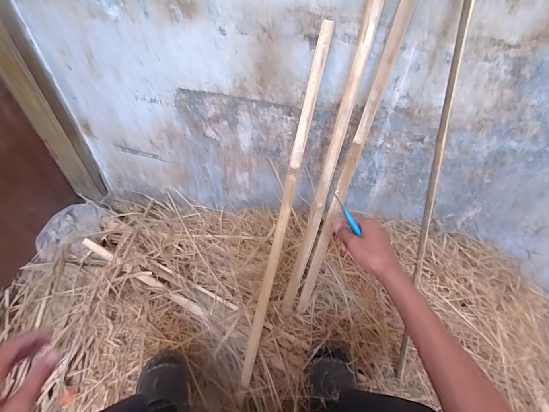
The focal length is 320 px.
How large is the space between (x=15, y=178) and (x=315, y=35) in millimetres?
948

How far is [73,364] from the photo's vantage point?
2.846 feet

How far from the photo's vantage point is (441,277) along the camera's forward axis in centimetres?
81.0

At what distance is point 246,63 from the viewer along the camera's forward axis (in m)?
0.718

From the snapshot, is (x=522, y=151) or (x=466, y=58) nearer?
(x=466, y=58)

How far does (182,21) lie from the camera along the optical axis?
2.262ft

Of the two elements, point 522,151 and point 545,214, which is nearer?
point 522,151

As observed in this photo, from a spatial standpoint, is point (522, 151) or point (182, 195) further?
point (182, 195)

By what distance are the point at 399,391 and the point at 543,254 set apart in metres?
0.561

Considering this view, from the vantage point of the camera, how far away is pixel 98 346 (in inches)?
35.78

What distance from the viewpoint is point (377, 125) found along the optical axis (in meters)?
0.744

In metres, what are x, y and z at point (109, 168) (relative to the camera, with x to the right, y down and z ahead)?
(-0.607, -0.137, 1.158)

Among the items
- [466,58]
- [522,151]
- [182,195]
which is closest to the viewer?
[466,58]

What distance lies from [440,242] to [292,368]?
524 mm

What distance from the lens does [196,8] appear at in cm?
65.9

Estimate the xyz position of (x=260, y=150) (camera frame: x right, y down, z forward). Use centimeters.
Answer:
(-4.0, -15.8, 89.8)

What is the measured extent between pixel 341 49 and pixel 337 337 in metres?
0.694

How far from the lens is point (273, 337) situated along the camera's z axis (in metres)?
0.843

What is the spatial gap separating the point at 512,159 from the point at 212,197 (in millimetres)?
861

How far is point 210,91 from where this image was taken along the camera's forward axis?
79.9 centimetres

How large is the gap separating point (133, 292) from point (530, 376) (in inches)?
43.02

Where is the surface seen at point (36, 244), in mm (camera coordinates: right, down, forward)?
(-802, 130, 1061)

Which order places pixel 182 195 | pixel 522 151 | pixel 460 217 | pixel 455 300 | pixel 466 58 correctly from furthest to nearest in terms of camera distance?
pixel 182 195 > pixel 460 217 > pixel 455 300 > pixel 522 151 > pixel 466 58
